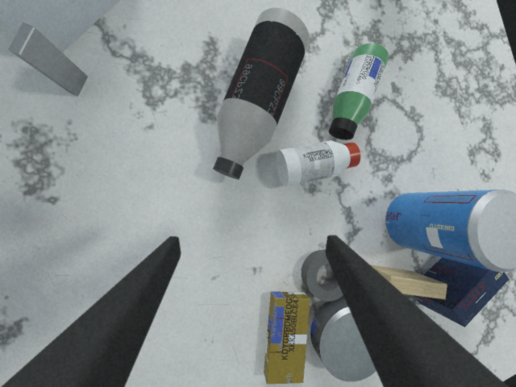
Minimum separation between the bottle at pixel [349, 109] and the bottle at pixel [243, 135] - 0.057 meters
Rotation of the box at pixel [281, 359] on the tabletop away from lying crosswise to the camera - 85 degrees
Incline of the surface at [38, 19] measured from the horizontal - 90 degrees
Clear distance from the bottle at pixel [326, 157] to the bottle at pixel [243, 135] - 0.014 meters
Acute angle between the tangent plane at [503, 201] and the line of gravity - 90 degrees
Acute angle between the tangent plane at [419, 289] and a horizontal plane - 0 degrees
